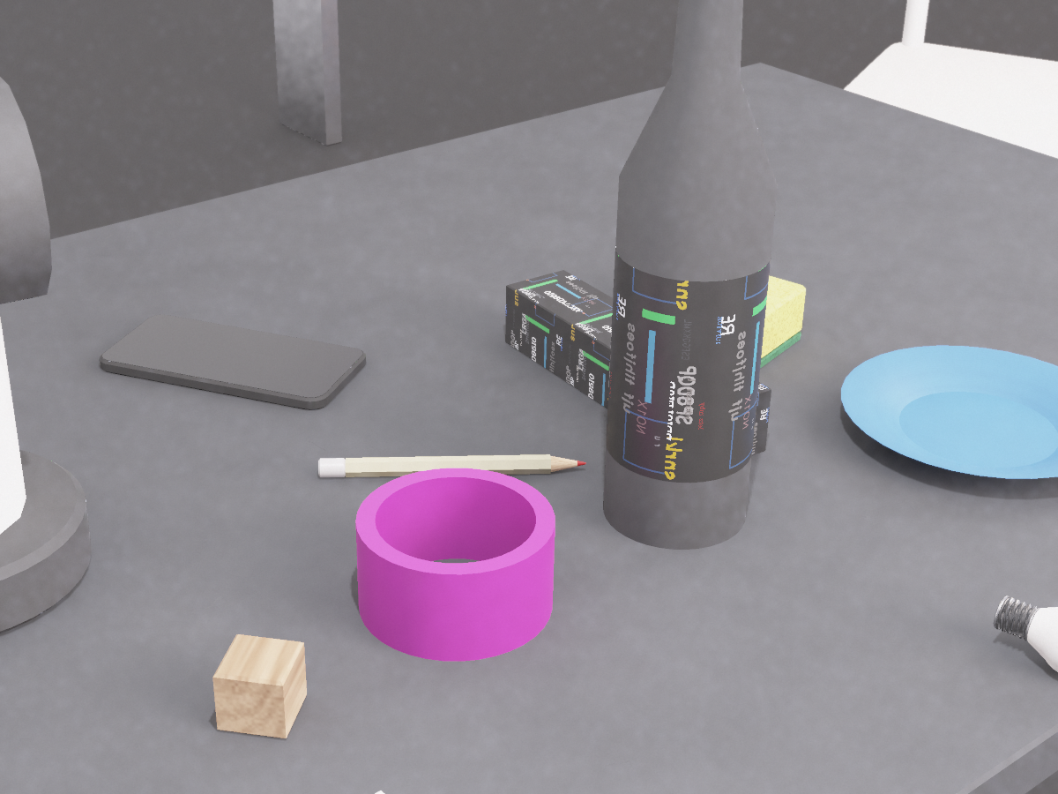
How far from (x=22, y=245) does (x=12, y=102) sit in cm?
6.2

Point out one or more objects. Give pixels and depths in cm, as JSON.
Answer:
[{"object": "pencil", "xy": [442, 461], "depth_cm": 90.2}, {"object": "plate", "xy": [960, 408], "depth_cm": 98.0}]

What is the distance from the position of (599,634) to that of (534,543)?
58mm

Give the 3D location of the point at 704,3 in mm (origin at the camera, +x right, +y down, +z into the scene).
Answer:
(78, -176, 739)

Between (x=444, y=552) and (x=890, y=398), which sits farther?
(x=890, y=398)

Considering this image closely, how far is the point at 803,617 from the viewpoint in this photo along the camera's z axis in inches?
31.34

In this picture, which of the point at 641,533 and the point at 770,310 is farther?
the point at 770,310

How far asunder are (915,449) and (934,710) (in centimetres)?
21.9

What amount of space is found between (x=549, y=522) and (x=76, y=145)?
2603mm

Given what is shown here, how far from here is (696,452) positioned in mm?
820

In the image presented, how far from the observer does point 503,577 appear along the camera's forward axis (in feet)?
2.447

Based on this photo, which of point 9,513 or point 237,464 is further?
point 237,464

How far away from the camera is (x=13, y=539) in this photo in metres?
0.779

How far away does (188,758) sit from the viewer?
2.288 ft

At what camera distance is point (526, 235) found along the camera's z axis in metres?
1.213

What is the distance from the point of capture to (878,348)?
105.8 centimetres

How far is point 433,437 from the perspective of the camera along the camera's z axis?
37.20 inches

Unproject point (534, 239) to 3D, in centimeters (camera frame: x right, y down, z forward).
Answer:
(0.4, -11.5, 120.7)
